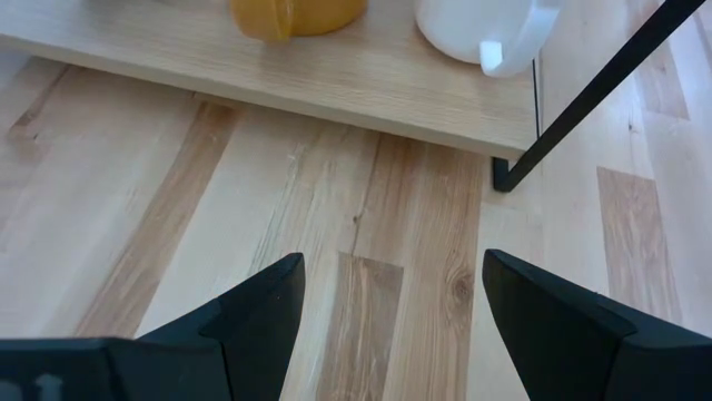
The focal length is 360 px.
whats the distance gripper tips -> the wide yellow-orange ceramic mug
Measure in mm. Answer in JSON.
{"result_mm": 144}

